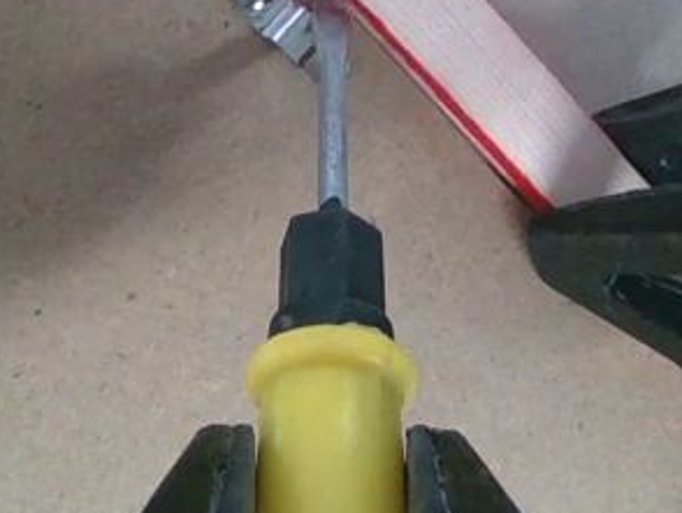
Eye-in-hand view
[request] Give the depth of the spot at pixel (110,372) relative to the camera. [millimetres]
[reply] 147 mm.
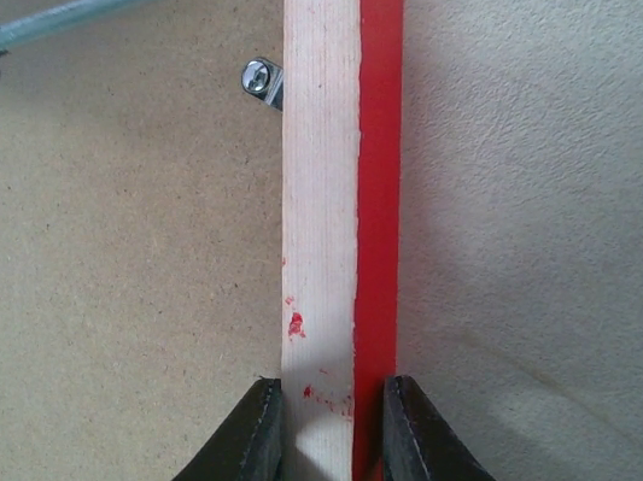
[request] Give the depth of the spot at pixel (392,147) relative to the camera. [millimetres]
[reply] 90 mm.
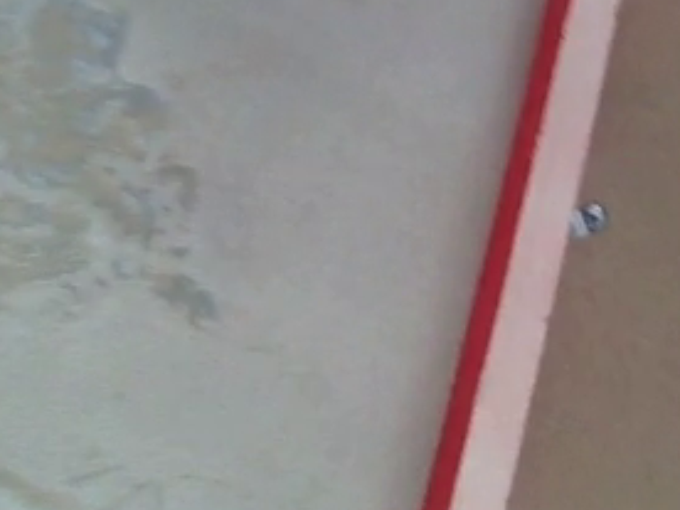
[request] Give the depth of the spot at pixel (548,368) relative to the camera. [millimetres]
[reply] 278 mm.
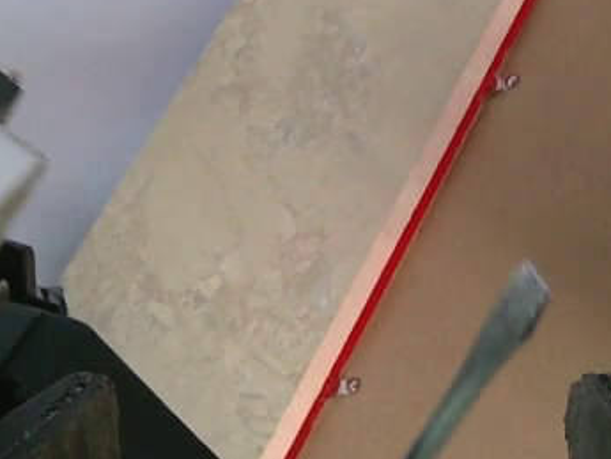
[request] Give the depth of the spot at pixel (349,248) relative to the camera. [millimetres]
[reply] 407 mm.
